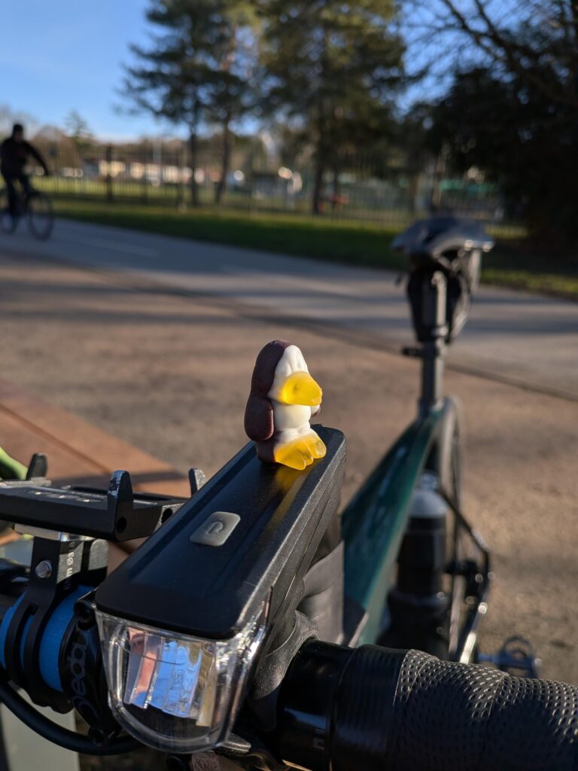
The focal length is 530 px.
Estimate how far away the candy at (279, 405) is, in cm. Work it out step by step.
Edge pixels: (279, 341), (288, 468)
Physical span ~ 4.4 cm
Span in pixels = sqrt((288 - 279)**2 + (468 - 341)**2) = 127 px
Depth = focal length * physical span / span in pixels = 530 * 4.4 / 127 = 18.4 cm
